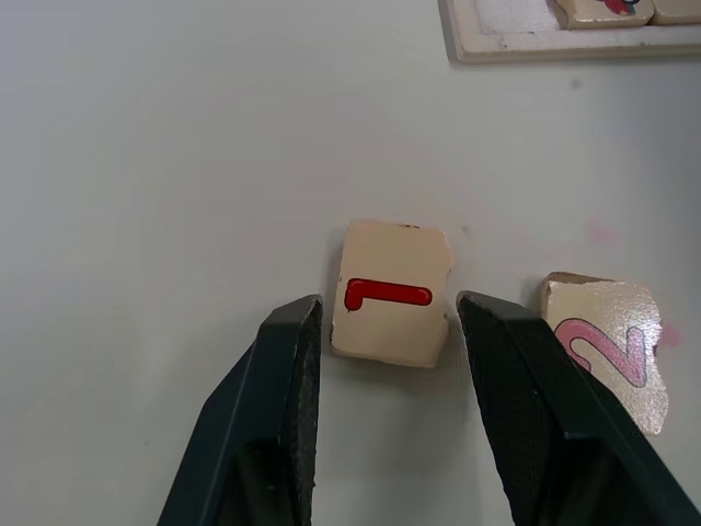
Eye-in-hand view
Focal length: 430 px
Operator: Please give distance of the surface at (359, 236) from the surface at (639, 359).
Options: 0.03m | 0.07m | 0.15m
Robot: 0.07m
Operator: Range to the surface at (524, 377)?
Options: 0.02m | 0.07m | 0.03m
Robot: 0.07m
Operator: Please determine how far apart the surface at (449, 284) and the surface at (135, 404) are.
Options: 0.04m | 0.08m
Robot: 0.08m
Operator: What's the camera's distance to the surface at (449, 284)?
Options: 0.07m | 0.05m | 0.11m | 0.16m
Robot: 0.11m
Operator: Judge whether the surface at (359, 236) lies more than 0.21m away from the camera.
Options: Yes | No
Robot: No
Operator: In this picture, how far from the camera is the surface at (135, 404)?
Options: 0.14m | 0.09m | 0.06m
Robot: 0.09m
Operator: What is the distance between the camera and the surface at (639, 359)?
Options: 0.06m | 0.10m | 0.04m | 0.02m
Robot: 0.10m
